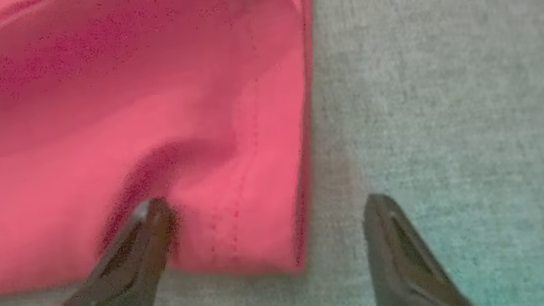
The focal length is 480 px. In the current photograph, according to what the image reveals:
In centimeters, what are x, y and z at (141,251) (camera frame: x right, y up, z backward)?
(-2.5, -1.9, -8.9)

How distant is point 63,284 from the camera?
110mm

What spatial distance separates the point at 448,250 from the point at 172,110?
0.228 feet

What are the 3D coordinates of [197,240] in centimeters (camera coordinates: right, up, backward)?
(-1.6, -1.9, -10.1)

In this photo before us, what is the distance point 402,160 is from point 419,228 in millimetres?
17

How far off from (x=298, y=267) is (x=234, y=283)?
1.4cm

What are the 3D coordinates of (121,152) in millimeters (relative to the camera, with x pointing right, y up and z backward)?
(-35, 0, -111)

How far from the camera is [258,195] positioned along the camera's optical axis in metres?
0.101

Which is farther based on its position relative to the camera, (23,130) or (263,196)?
(23,130)

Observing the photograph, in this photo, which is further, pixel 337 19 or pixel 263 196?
pixel 337 19

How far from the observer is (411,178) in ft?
0.362

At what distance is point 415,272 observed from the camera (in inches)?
3.28

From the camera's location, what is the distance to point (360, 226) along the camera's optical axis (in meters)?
0.107

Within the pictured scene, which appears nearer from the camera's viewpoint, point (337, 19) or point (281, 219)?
point (281, 219)

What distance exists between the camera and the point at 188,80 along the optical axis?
0.389 feet

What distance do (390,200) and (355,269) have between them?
0.054ft

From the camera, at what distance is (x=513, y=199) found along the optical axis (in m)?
0.105

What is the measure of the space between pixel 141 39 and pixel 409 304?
0.085 metres

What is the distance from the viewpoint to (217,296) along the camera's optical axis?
104 mm

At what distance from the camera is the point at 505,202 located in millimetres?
105

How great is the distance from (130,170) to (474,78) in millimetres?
85
